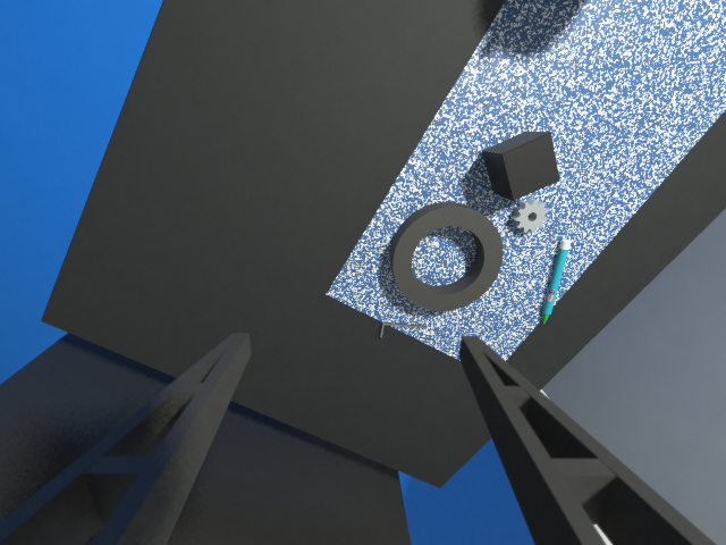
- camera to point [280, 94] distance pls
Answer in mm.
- Approximately 310 millimeters
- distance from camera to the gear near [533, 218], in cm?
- Approximately 36.1 centimeters
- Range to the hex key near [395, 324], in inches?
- Approximately 16.0 inches
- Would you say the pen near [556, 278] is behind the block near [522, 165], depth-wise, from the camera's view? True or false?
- True
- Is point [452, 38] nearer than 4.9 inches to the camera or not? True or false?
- False
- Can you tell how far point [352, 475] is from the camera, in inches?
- Approximately 22.9 inches
